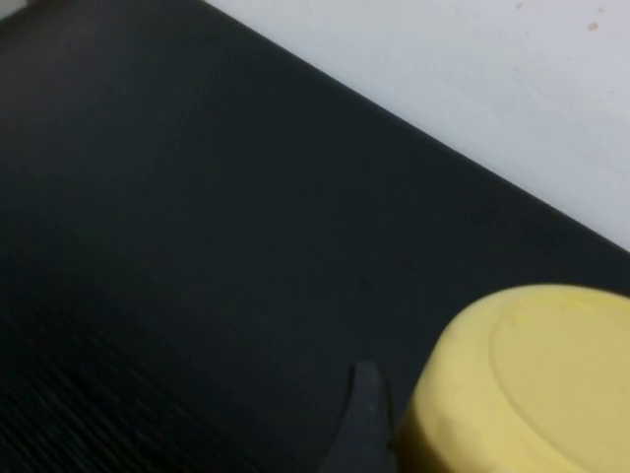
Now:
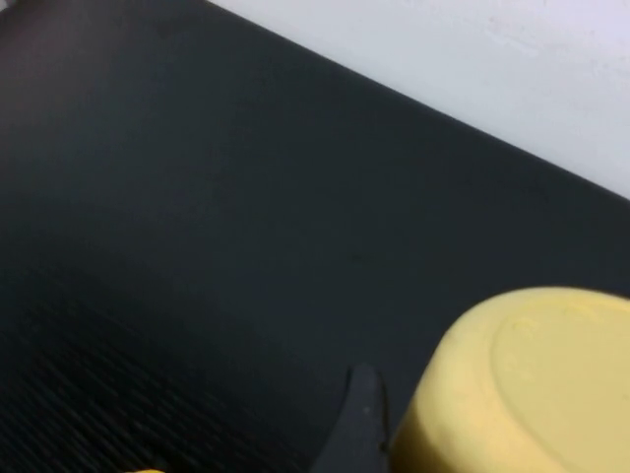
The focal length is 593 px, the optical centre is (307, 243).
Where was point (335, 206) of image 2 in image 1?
[347, 228]
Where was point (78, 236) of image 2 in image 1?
[90, 236]
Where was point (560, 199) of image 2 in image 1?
[562, 240]
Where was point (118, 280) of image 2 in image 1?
[129, 284]
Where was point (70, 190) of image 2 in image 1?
[85, 190]
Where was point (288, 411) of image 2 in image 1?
[293, 428]
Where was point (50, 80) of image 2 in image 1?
[70, 77]
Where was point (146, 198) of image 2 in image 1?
[161, 204]
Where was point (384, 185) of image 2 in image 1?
[395, 212]
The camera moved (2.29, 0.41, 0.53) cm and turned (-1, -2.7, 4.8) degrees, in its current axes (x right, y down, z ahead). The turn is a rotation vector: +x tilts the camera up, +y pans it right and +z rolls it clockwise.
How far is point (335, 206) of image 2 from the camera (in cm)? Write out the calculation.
Same point in image 1: (347, 228)
Lens distortion: small
Without the rotation = (347, 228) rotated by (1, 2.7, -4.8) degrees = (373, 213)
Shift in x = 373 - 335 = 38 px
Pixels from centre = 373 - 307 = 66 px
Depth = (focal length * move right - pixels from centre * move ahead) / shift = (593 * 2.29 - 66 * 0.53) / 38 = (1357.97 - 34.98) / 38 = 1322.99 / 38 = 34.8 cm
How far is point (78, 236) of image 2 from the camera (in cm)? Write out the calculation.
Same point in image 1: (90, 236)
Lens distortion: small
Without the rotation = (90, 236) rotated by (1, 2.7, -4.8) degrees = (121, 243)
Shift in x = 121 - 78 = 43 px
Pixels from centre = 121 - 307 = -186 px
Depth = (focal length * move right - pixels from centre * move ahead) / shift = (593 * 2.29 - (-186) * 0.53) / 43 = (1357.97 - (-98.58)) / 43 = 1456.55 / 43 = 33.9 cm
